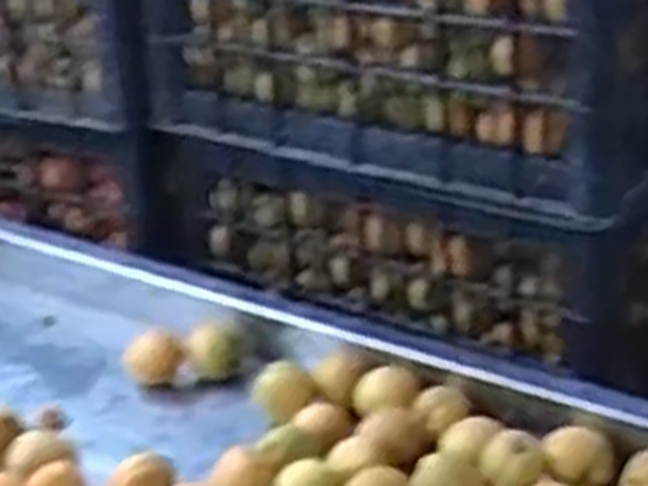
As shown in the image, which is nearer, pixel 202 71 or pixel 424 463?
pixel 424 463

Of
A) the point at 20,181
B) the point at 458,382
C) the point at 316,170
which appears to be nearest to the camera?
the point at 458,382

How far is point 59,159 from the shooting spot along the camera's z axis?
4.289 ft

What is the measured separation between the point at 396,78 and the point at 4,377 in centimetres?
42.4

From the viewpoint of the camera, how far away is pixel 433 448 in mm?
926

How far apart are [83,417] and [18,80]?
1.392 ft

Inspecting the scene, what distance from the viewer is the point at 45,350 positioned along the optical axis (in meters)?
1.14

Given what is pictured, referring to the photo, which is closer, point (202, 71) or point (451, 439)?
point (451, 439)

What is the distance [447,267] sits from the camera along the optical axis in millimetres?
1072

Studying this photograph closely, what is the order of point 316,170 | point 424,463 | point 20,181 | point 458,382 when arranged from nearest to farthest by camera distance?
point 424,463 < point 458,382 < point 316,170 < point 20,181

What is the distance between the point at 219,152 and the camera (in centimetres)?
118.1

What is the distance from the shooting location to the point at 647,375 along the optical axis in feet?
3.43

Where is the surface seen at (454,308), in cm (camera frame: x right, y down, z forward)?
(11.4, 5.7, 109.7)

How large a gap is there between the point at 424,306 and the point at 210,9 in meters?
0.32

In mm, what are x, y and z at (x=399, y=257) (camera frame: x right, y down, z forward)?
(67, 12, 1104)

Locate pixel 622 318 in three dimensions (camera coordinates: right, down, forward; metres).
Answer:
(0.247, 0.063, 1.037)

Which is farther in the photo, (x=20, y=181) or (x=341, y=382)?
(x=20, y=181)

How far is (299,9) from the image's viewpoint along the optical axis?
104.1 cm

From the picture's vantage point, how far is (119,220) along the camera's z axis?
1.31 meters

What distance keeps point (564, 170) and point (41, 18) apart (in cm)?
55.8

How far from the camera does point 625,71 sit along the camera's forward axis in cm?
93.1

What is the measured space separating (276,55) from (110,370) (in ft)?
1.00

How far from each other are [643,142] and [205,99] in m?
0.40
